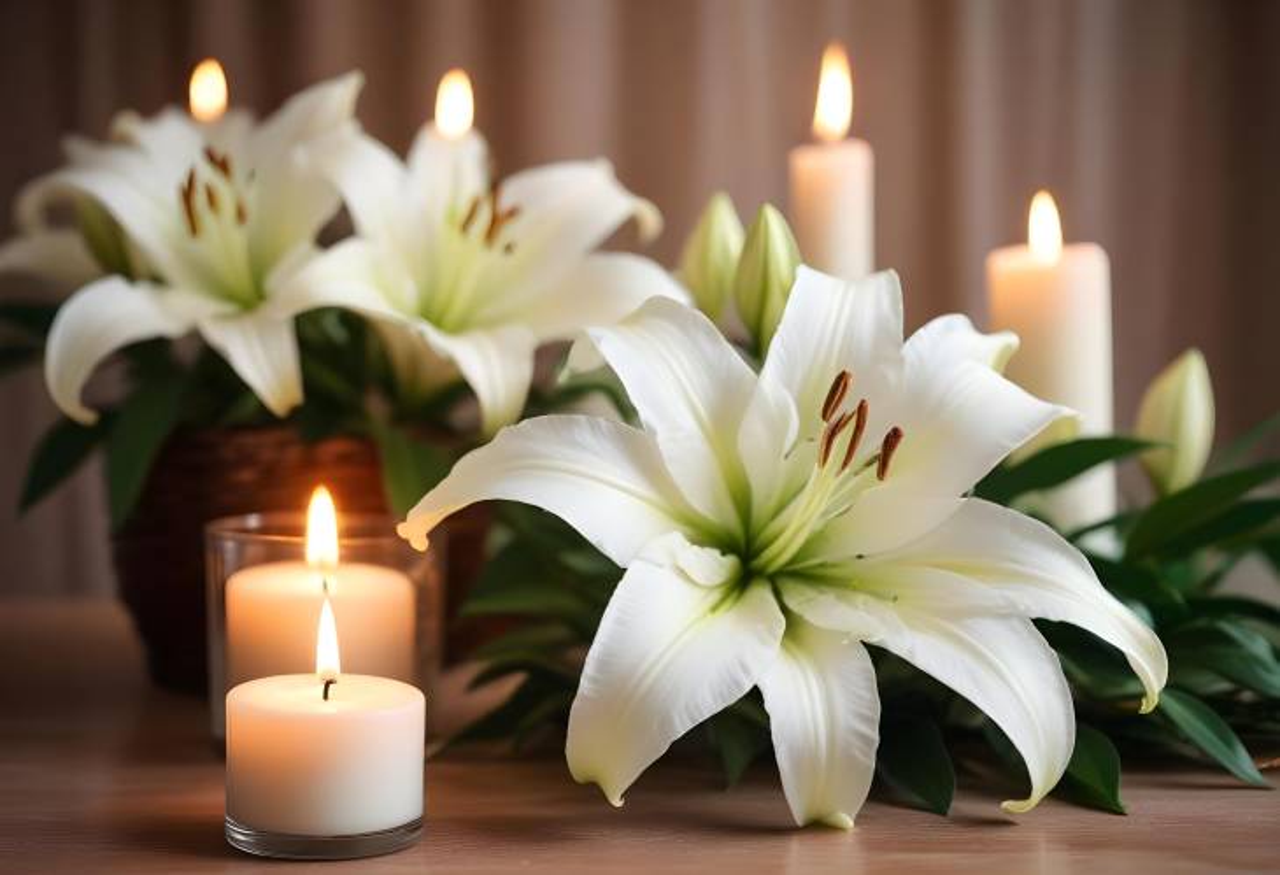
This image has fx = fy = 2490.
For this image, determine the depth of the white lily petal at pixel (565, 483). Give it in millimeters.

Approximately 652 mm

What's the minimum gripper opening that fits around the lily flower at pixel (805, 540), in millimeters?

Approximately 191 mm

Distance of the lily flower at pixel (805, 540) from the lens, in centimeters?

Approximately 68.9 cm

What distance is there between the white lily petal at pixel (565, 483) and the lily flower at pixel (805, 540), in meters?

Approximately 0.077 m

